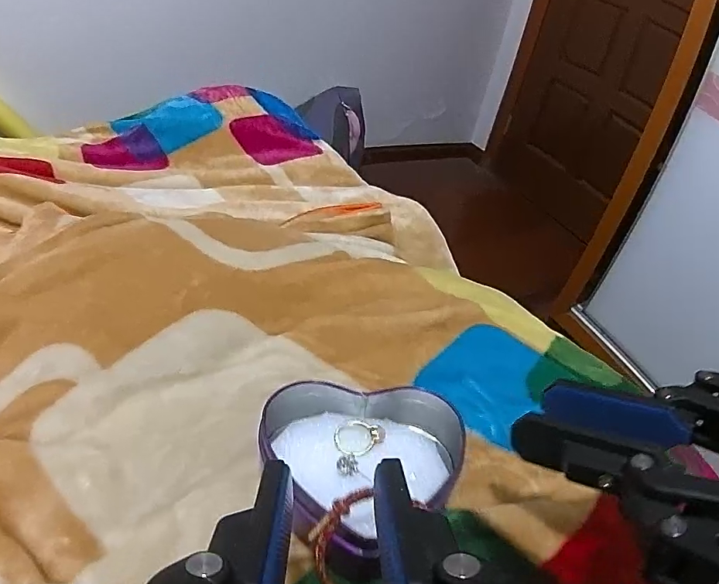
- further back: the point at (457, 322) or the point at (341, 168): point at (341, 168)
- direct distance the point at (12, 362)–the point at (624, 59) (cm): 196.8
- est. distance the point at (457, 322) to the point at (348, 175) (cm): 38.4
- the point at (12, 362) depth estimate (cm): 22.8
